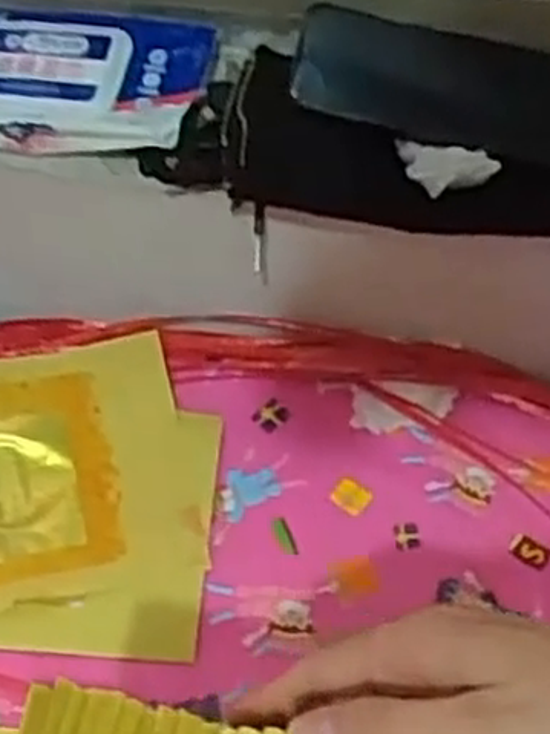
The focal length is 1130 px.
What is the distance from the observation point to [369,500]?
2.154 ft

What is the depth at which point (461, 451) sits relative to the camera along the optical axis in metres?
0.668

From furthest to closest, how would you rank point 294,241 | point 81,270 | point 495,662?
point 81,270
point 294,241
point 495,662

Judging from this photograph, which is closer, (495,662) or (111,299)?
(495,662)

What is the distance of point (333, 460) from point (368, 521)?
0.045 m

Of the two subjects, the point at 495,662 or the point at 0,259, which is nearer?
the point at 495,662

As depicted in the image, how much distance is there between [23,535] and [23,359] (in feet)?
0.373

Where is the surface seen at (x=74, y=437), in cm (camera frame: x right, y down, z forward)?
(-12.2, 4.3, 68.3)

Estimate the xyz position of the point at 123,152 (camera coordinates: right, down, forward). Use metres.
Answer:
(-0.083, -0.117, 0.619)

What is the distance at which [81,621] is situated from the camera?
0.616m

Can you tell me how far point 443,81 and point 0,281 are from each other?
0.304 m

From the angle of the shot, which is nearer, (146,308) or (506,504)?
(506,504)

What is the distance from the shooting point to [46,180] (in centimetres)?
65.1

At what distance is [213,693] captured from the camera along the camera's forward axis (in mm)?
594

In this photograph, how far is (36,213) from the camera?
2.214 ft

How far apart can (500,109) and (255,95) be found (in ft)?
0.527

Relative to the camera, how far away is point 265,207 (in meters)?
0.597

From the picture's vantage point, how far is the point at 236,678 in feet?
1.967

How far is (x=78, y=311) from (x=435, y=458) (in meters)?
0.251

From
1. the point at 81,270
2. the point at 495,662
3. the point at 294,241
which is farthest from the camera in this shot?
the point at 81,270

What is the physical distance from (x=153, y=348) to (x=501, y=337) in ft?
0.703

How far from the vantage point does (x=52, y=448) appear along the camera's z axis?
680 mm

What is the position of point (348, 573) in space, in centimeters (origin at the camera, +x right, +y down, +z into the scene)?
(4.1, 11.7, 63.4)
